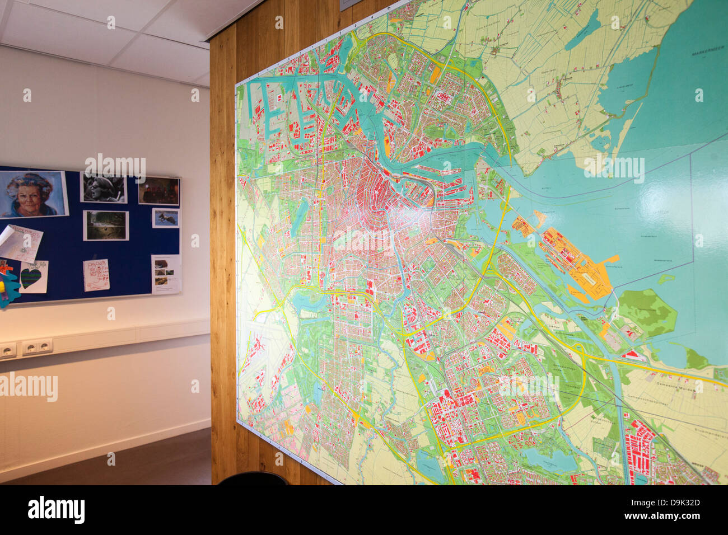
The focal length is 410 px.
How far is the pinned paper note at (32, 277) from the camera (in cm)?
298.4
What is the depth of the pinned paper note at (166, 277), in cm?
361.9
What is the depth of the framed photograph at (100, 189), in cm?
326.4
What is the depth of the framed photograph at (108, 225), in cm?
328.3
